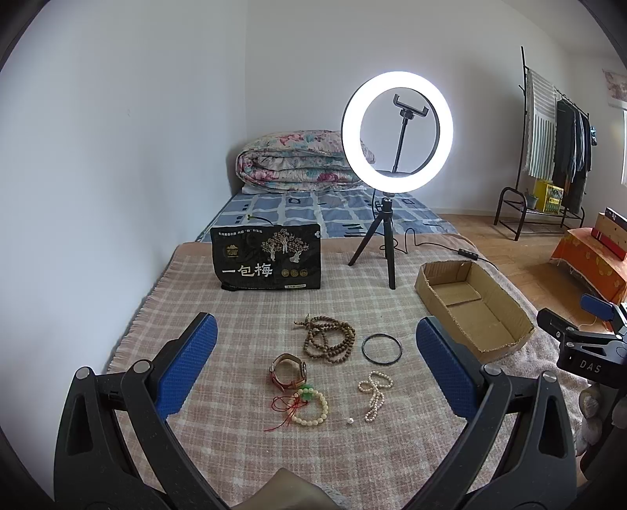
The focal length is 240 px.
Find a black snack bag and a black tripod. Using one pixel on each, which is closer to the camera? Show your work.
Black snack bag: pixel (258, 257), depth ≈ 50.6 cm
Black tripod: pixel (408, 112), depth ≈ 38.5 cm
Comparison: 38.5 < 50.6
Closer: black tripod
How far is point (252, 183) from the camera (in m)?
1.23
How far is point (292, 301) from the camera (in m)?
0.50
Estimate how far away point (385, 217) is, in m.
0.53
